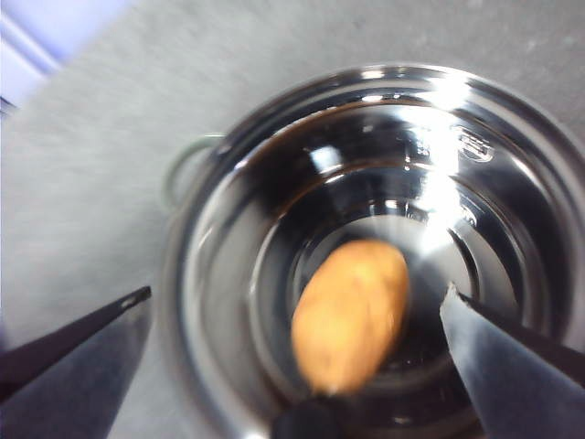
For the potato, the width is 2.4 inches.
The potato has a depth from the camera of 9.1 inches.
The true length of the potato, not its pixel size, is 3.7 inches.
